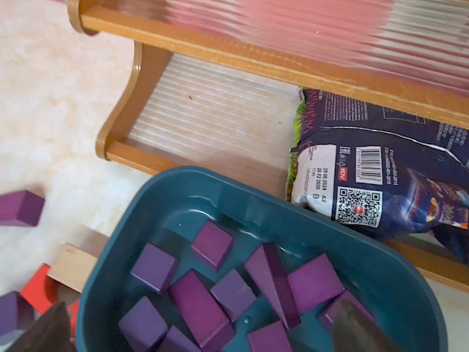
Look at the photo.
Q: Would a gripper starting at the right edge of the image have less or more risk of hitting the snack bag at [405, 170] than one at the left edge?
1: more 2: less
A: 1
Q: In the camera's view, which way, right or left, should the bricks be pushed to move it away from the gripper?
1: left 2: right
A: 2
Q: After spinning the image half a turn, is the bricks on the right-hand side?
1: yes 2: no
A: 2
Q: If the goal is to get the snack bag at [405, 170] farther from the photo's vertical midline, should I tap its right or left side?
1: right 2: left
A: 2
